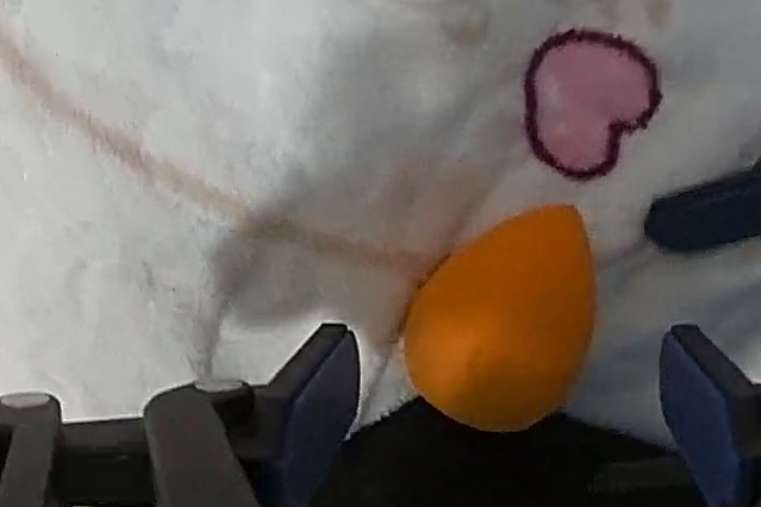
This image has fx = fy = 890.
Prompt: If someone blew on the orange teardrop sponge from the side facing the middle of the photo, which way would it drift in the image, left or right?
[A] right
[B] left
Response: [A]

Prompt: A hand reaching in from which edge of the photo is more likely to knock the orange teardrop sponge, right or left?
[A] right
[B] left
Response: [A]

